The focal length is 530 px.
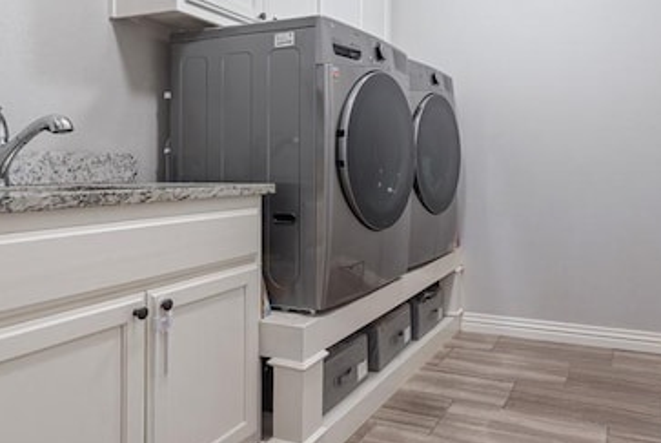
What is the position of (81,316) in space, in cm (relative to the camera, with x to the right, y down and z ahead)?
(-49, 18, 120)

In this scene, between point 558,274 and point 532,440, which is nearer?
point 532,440

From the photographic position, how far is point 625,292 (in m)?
2.55

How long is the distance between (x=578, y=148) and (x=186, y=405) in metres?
2.16

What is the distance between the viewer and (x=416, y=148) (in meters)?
2.27

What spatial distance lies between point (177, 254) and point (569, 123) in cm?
210

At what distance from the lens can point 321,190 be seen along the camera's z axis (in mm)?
1649

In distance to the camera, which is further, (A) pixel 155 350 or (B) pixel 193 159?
(B) pixel 193 159

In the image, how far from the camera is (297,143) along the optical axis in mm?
1672

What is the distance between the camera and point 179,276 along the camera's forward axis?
142 cm

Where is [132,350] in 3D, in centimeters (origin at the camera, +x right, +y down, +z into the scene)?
(-43, 28, 131)

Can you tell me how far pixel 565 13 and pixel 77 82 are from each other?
88.5 inches

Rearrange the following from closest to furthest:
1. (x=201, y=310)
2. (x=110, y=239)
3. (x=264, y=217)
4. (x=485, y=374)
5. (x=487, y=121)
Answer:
1. (x=110, y=239)
2. (x=201, y=310)
3. (x=264, y=217)
4. (x=485, y=374)
5. (x=487, y=121)

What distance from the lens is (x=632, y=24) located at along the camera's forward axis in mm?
2400

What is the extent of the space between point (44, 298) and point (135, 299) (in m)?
0.21

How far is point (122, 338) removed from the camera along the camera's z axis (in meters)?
1.29

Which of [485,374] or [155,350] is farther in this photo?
[485,374]

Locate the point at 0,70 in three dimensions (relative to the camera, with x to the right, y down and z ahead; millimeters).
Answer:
(-893, -428, 1616)

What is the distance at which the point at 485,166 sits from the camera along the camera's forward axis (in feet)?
9.35

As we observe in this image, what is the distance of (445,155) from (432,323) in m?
0.84

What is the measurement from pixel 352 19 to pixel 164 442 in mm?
2034

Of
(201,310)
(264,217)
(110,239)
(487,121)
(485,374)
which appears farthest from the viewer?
(487,121)

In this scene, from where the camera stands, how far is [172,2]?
172 cm
